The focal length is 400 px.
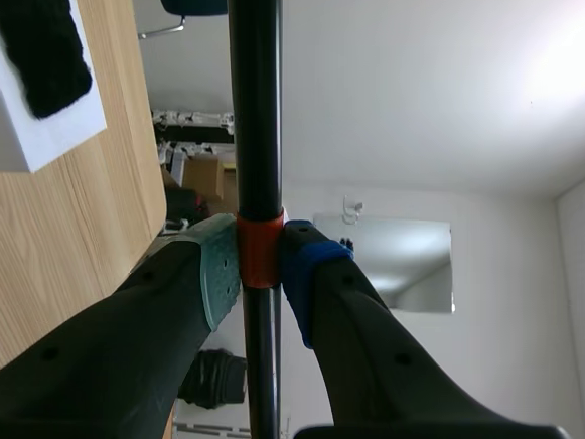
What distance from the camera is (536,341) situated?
2350 millimetres

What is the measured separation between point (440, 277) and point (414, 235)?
12.51 inches

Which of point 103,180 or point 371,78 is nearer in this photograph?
point 103,180

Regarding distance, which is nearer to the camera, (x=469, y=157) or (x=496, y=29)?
(x=496, y=29)

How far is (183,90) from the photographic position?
1804mm

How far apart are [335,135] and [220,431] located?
167.6 cm

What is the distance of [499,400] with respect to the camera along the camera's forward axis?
2.274 m

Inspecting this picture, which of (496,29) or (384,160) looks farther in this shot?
(384,160)

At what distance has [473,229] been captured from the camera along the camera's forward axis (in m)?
2.577

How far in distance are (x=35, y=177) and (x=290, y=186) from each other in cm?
234.2

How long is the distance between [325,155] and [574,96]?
1228mm

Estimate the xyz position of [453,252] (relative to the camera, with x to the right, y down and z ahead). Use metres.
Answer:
(1.049, 0.213, 2.546)

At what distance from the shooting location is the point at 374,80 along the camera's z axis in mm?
1675

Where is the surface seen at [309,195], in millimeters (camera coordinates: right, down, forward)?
(117, -162, 2700)

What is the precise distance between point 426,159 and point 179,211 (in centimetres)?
144.6

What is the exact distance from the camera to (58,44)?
11.37 inches

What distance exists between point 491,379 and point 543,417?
34.0cm

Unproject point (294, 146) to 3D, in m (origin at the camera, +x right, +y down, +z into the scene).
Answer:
(0.012, -0.419, 2.266)

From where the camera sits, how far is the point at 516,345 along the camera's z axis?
235.1 cm

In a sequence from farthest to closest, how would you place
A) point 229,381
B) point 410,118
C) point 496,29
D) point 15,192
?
point 229,381, point 410,118, point 496,29, point 15,192

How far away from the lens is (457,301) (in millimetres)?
2458

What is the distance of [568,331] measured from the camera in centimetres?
235.5

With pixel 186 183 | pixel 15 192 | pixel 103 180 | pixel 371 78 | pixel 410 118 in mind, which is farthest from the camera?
pixel 186 183
